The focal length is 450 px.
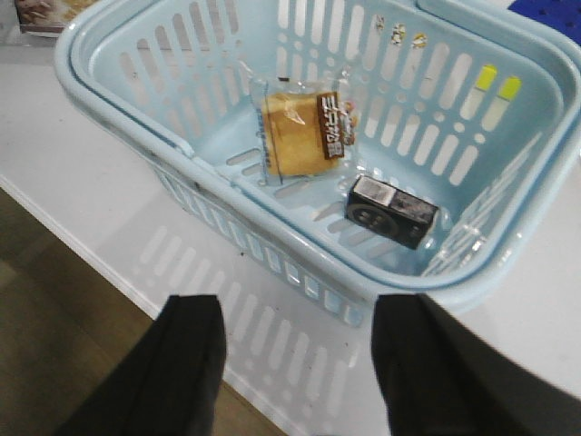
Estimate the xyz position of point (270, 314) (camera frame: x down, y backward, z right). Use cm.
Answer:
(9.4, -39.1, -1.5)

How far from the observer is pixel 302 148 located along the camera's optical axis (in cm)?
42.0

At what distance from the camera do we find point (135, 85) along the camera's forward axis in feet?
1.202

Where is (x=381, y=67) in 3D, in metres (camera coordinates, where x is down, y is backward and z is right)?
(-0.120, -0.386, 0.081)

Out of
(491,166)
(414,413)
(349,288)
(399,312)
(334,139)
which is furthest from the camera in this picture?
(334,139)

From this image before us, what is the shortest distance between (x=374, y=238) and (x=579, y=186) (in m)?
0.221

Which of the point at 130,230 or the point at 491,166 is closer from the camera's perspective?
the point at 491,166

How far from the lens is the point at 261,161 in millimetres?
467

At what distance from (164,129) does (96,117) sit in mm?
47

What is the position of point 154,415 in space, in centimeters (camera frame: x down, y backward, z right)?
(3.4, -7.4, -2.2)

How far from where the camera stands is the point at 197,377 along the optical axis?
83 mm

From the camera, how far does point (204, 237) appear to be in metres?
0.430

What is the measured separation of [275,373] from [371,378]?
0.078m

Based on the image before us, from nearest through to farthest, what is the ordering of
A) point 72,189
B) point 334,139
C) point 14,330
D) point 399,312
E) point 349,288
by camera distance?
point 399,312 → point 349,288 → point 334,139 → point 72,189 → point 14,330

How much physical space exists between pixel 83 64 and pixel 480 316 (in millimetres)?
367

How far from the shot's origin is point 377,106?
1.378 ft

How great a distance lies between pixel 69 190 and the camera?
1.505ft

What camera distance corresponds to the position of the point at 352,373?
0.367 metres

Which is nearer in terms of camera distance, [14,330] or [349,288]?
[349,288]

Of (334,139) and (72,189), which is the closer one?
(334,139)

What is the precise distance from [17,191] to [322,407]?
36.6 centimetres

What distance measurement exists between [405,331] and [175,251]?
0.351m

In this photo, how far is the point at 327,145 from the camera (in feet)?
1.358
